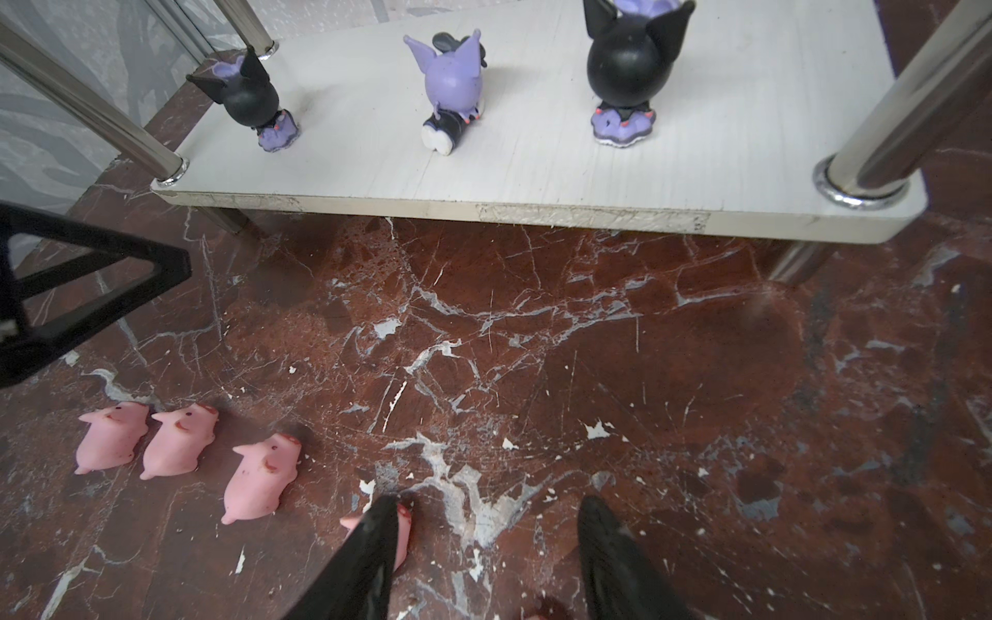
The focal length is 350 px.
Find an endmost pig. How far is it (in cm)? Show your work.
Position in the image: (119, 424)
Endpoints: (104, 408), (117, 465)
Span in the image = sqrt((117 - 104)**2 + (465 - 408)**2) = 58 px
True span ~ 4.0 cm
Distance from the camera = focal length * true span / span in the image = 350 * 4.0 / 58 = 24.1 cm
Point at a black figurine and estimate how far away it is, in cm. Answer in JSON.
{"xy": [243, 89], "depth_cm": 23.8}
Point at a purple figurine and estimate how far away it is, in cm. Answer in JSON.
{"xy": [452, 72], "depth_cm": 19.9}
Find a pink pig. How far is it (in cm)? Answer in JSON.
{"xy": [266, 470], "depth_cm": 20.3}
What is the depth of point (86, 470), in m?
0.244
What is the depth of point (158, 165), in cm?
28.6
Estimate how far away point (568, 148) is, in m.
0.199
